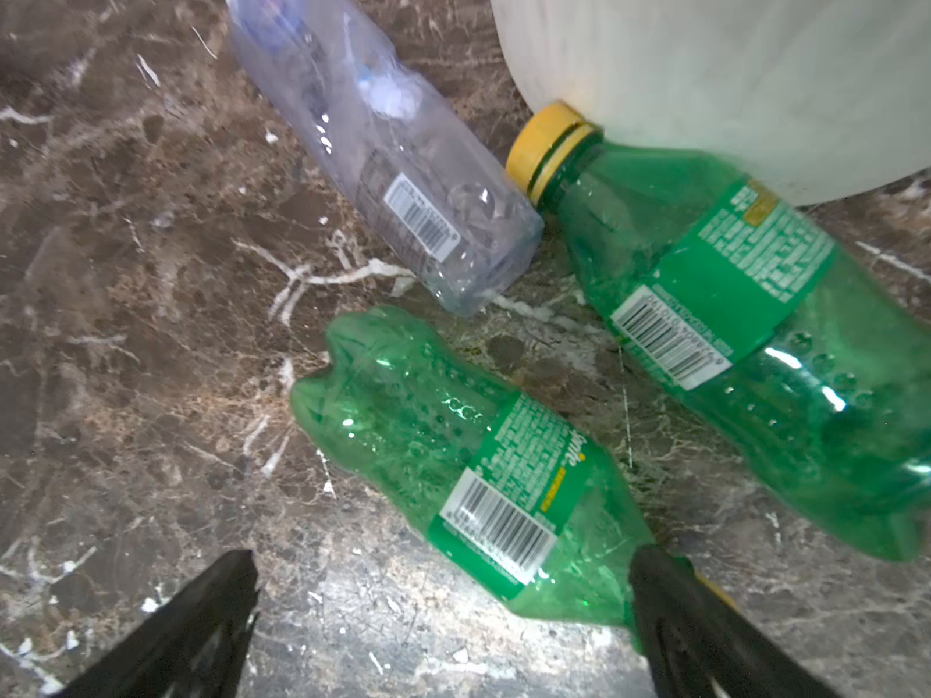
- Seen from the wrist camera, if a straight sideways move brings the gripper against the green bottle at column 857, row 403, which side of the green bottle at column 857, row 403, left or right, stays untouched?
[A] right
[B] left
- [A] right
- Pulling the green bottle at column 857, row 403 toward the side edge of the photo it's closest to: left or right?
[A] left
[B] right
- [B] right
